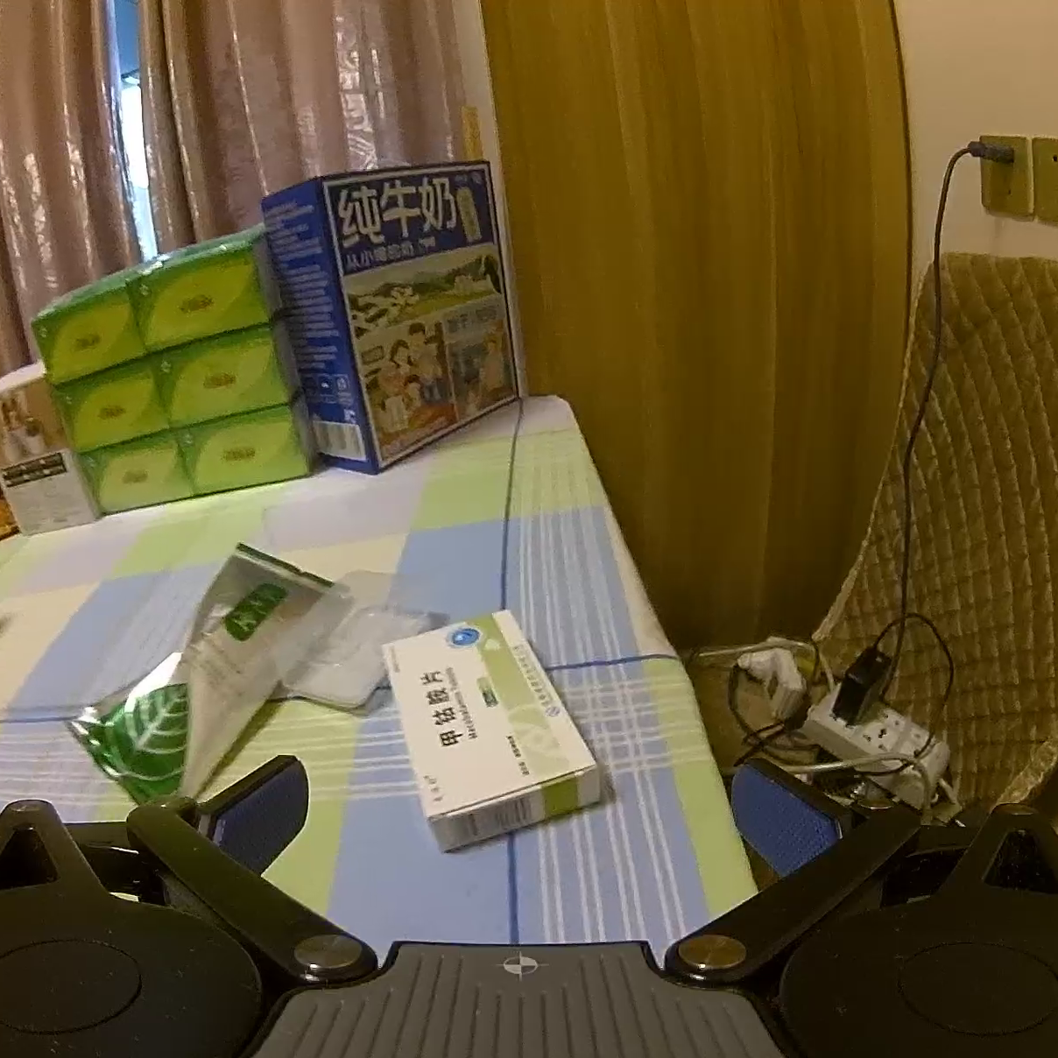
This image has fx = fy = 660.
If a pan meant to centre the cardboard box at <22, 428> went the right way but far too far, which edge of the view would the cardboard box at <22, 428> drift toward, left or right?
Right.
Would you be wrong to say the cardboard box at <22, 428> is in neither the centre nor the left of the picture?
Yes.
